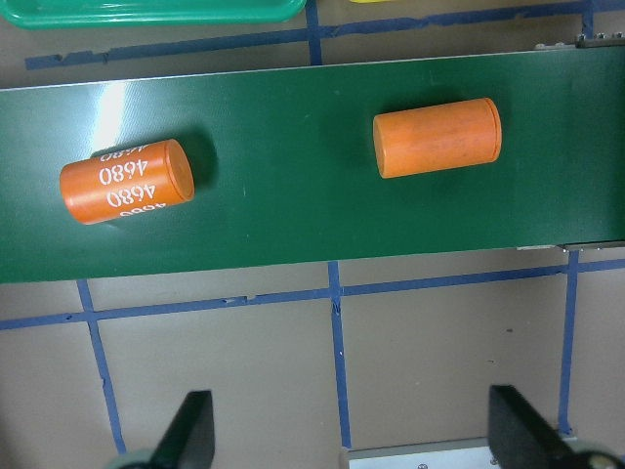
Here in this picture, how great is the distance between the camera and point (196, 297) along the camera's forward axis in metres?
0.449

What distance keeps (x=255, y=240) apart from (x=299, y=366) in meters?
0.177

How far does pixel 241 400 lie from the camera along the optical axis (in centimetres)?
48.2

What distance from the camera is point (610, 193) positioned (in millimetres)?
357

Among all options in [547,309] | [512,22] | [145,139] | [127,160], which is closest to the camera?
[127,160]

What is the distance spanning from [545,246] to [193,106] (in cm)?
29.8

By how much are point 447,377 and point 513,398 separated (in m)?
0.372

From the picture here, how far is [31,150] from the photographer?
1.122ft

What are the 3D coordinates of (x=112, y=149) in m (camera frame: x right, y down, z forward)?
(-0.153, -0.064, 0.344)

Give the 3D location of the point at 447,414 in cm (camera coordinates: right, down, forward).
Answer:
(14.5, 19.6, 49.3)

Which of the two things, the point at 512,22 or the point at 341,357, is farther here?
the point at 341,357

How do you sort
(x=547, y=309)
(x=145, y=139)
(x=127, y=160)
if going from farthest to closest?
(x=547, y=309), (x=145, y=139), (x=127, y=160)

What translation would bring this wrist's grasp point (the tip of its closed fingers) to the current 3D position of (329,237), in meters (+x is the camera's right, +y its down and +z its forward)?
(0.000, -0.055, 0.200)

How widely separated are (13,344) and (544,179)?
52.0 centimetres

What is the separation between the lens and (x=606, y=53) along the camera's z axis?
0.331 metres

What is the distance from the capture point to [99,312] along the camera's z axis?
1.482 ft

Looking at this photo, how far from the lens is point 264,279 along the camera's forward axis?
0.446m

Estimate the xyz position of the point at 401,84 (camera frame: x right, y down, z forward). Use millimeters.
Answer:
(65, -111, 336)

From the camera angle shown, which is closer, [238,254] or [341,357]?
[238,254]

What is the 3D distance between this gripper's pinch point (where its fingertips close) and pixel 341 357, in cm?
31.9

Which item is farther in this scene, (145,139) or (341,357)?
(341,357)

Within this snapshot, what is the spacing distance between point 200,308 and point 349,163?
216mm

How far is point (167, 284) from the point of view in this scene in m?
0.445

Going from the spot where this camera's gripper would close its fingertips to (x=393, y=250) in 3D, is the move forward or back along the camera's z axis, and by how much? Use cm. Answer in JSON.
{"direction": "forward", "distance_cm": 20.4}

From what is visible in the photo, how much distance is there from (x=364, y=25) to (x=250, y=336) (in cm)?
31.1

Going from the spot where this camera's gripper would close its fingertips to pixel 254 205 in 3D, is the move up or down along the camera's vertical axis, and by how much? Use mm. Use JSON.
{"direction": "up", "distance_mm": 80}

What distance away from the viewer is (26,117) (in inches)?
13.21
